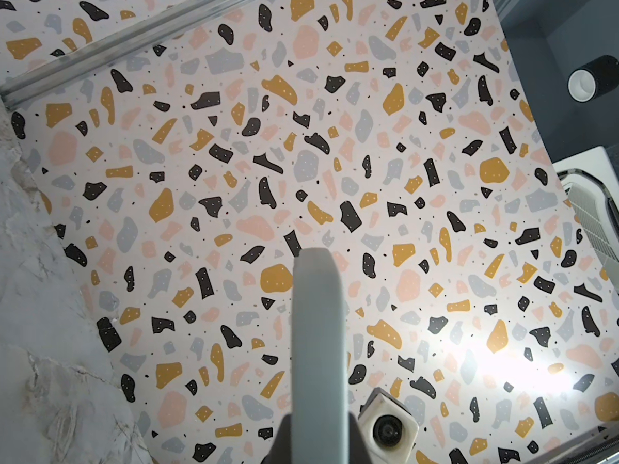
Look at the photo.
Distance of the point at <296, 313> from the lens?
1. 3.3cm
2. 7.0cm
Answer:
2. 7.0cm
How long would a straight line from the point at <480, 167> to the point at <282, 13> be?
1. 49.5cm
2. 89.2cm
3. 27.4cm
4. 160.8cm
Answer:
1. 49.5cm
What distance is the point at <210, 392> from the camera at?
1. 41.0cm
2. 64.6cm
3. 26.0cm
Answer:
2. 64.6cm
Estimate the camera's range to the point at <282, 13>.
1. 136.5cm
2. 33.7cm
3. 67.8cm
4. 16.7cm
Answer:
3. 67.8cm
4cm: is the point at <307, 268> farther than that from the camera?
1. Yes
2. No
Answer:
1. Yes
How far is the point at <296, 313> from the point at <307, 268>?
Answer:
0.9cm.
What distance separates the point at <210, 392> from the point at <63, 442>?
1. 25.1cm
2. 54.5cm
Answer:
1. 25.1cm
